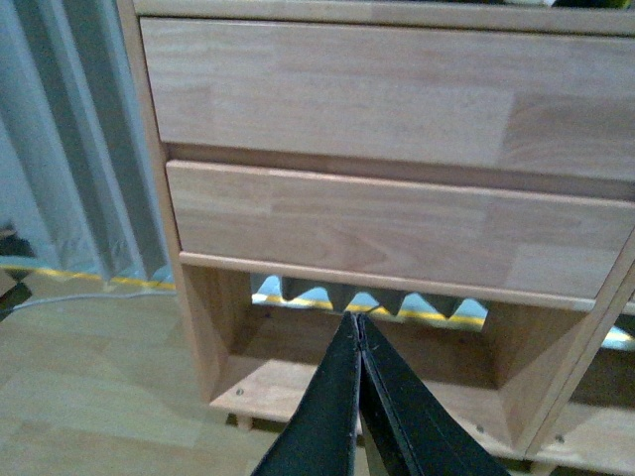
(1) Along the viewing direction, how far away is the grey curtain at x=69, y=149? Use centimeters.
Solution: 96.1 cm
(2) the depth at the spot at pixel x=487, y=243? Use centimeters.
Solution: 46.2 cm
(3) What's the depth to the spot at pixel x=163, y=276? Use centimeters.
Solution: 121.9 cm
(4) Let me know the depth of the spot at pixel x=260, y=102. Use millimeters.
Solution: 417 mm
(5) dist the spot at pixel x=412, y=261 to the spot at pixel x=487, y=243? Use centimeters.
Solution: 8.9 cm
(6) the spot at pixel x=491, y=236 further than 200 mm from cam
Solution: yes
